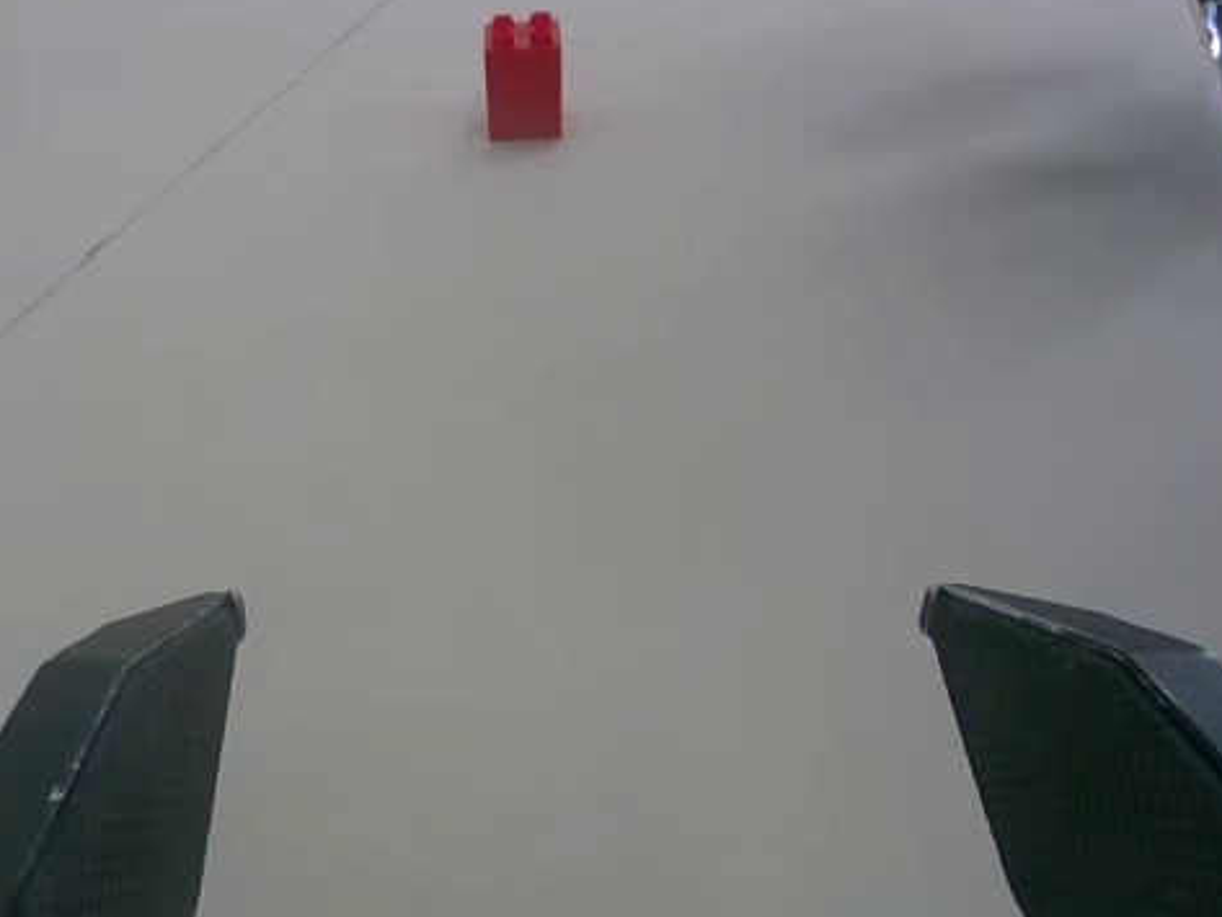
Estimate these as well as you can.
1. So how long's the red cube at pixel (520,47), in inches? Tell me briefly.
The estimated length of the red cube at pixel (520,47) is 1.8 in.
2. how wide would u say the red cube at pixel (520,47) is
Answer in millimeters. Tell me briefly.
The real width of the red cube at pixel (520,47) is roughly 30 mm.
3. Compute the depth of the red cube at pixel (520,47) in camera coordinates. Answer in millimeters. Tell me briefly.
The camera is separated from the red cube at pixel (520,47) by 396 mm.
